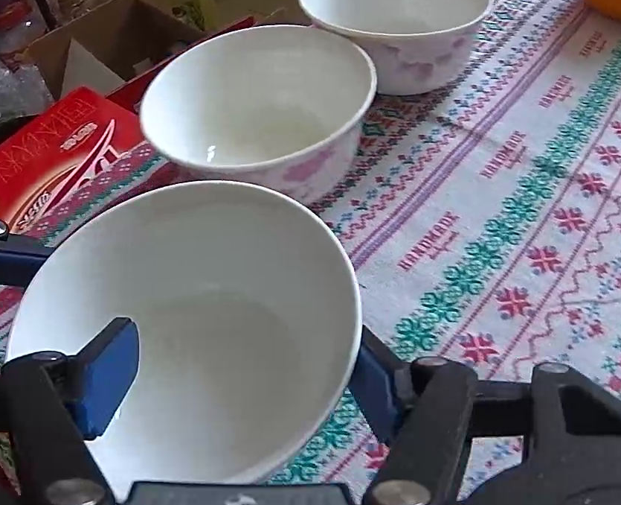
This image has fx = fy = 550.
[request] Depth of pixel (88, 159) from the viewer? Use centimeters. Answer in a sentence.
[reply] Pixel (88, 159) sits 53.9 cm from the camera.
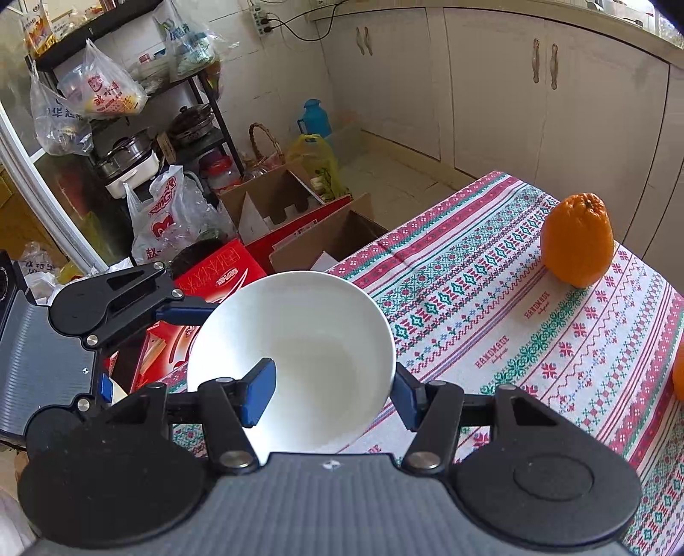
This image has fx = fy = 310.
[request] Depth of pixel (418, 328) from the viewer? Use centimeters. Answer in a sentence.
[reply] Pixel (418, 328) sits 27.3 cm from the camera.
